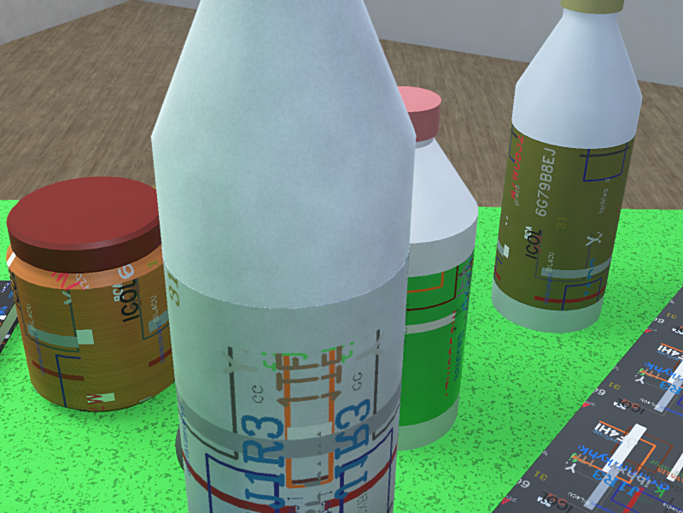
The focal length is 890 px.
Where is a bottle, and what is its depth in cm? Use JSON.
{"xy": [566, 173], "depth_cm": 44.8}
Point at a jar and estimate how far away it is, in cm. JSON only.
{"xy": [91, 292], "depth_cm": 39.2}
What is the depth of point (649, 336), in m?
0.395
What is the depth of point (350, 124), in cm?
22.8
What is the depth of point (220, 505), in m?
0.288
